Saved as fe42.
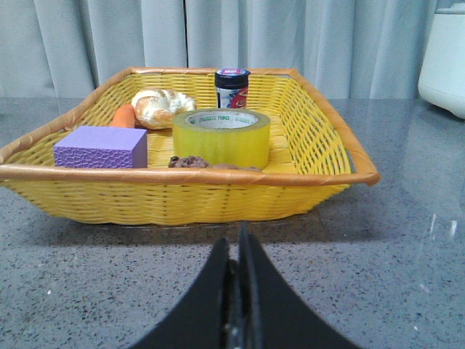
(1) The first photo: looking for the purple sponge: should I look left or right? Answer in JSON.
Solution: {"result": "left"}
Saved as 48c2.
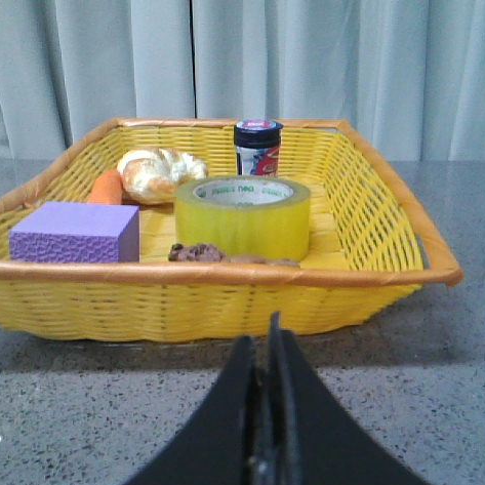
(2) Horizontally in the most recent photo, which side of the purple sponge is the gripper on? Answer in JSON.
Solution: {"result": "right"}
